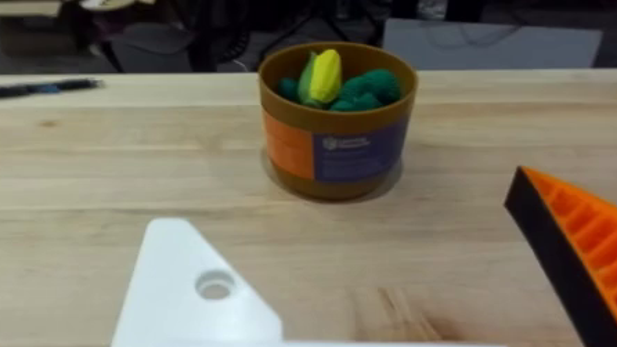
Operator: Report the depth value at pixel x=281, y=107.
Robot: 40.3 cm
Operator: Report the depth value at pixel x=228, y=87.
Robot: 62.4 cm
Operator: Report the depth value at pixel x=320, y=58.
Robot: 46.5 cm
